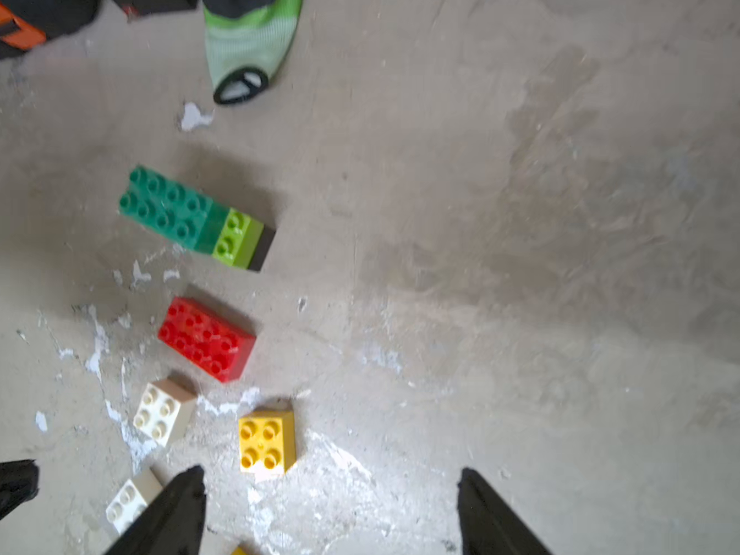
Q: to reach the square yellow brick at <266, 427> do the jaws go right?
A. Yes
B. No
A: B
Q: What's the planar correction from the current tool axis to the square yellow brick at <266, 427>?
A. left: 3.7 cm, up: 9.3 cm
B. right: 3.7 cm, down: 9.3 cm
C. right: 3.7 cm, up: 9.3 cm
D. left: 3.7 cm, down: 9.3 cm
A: D
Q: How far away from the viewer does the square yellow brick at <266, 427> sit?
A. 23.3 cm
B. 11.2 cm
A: A
